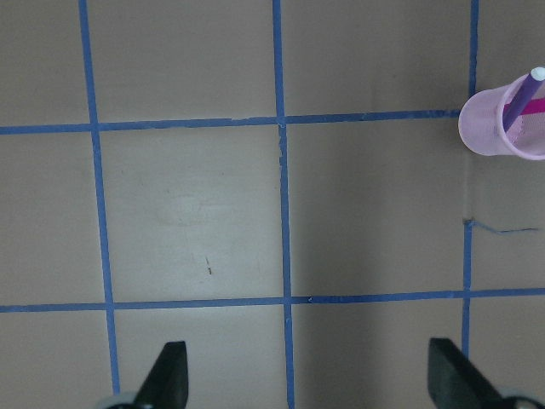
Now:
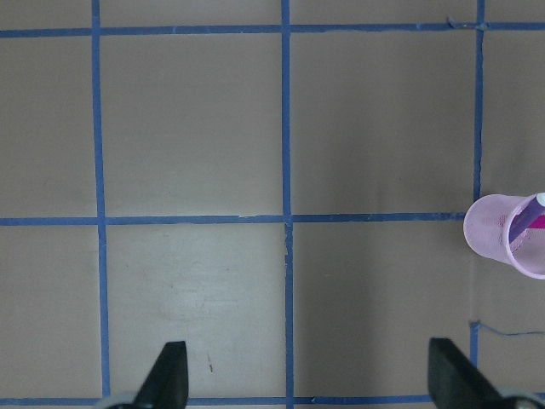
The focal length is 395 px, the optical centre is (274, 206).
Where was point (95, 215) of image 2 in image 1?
[88, 121]
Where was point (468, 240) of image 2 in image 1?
[463, 137]
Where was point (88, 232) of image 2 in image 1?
[81, 139]
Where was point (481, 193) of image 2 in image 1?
[476, 89]
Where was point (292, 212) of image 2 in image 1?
[285, 113]
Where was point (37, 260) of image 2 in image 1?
[33, 168]
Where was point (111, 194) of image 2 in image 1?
[102, 99]
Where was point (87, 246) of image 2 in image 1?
[81, 153]
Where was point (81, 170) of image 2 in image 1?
[71, 76]
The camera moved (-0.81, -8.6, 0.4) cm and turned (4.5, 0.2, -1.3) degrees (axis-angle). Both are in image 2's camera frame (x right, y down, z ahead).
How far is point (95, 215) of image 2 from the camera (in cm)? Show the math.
Match in image 1: (88, 121)
Lens distortion: small
With the camera's turn undone = (88, 121) rotated by (-4.5, -0.2, 1.3) degrees = (91, 149)
Shift in y = 149 - 215 = -66 px
Pixels from centre = 149 - 206 = -57 px
Depth = (focal length * move down - pixels from centre * move ahead) / shift = (395 * (-8.6) - (-57) * 0.4) / (-66) = (-3397 - (-22.8)) / (-66) = -3374.2 / (-66) = 51.1 cm
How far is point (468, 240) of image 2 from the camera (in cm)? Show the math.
Match in image 1: (463, 137)
Lens distortion: small
With the camera's turn undone = (463, 137) rotated by (-4.5, -0.2, 1.3) degrees = (461, 173)
Shift in y = 173 - 240 = -67 px
Pixels from centre = 173 - 206 = -33 px
Depth = (focal length * move down - pixels from centre * move ahead) / shift = (395 * (-8.6) - (-33) * 0.4) / (-67) = (-3397 - (-13.2)) / (-67) = -3383.8 / (-67) = 50.5 cm
